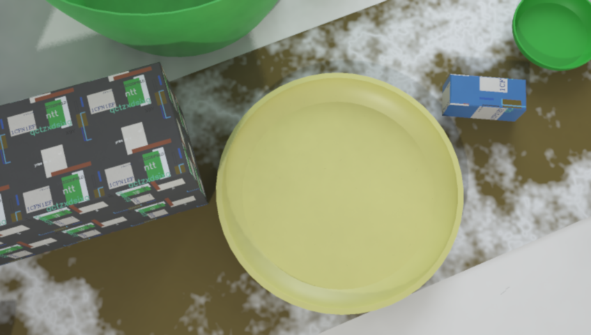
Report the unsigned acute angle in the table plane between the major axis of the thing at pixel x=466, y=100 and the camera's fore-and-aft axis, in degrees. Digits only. 89
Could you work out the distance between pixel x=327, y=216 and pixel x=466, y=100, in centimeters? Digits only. 14.5
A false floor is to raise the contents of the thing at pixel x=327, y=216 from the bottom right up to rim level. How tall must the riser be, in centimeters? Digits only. 1.5
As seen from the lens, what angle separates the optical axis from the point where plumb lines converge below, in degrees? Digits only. 15
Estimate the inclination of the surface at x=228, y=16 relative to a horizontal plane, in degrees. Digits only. 79
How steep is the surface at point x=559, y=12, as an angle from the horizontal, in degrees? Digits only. 0
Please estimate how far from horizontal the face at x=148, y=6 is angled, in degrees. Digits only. 0
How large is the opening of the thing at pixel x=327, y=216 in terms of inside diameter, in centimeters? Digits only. 18.5
